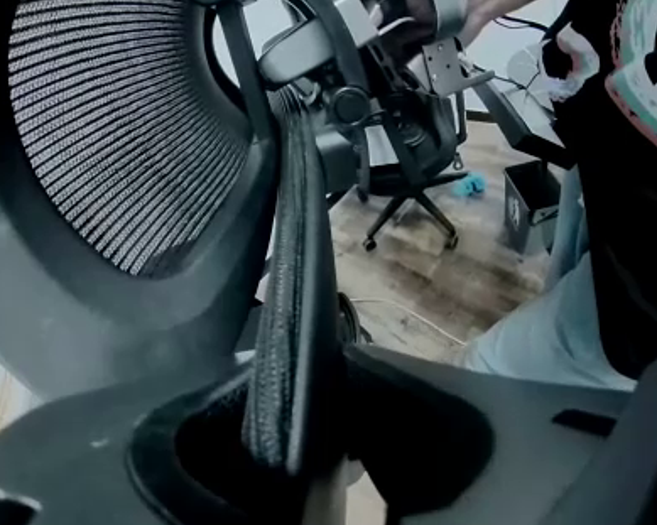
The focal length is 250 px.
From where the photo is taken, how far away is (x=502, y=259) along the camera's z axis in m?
0.999

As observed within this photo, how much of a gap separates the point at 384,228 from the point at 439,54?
120.5cm

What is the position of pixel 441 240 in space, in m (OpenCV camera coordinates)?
(0.534, -0.094, 1.162)

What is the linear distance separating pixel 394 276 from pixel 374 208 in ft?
1.543

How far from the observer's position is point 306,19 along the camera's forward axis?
0.111 m

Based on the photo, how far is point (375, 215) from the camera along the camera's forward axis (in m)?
1.408

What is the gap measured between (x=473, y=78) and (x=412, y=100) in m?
0.679

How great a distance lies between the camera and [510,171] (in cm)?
88.7

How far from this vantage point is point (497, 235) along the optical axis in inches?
41.75

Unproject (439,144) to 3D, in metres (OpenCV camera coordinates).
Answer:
(0.392, -0.395, 0.788)

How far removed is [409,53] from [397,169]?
0.746 metres

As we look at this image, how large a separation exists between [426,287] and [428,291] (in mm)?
18

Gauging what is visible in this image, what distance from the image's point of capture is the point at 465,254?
1.083 meters

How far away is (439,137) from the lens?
769mm

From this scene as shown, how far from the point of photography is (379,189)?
93.9cm

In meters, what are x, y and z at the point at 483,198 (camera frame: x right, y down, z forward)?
(0.803, -0.307, 1.190)

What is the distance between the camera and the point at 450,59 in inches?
5.85

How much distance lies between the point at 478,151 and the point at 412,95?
956 mm
